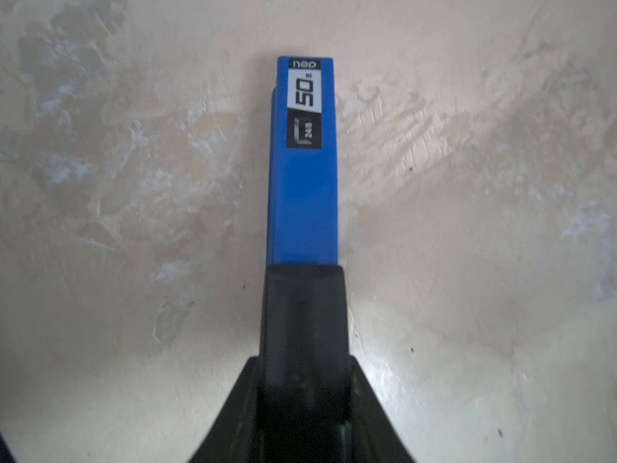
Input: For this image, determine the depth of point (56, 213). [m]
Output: 0.126 m.
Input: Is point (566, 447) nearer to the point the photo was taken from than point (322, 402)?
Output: No.
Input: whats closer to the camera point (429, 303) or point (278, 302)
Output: Point (278, 302).
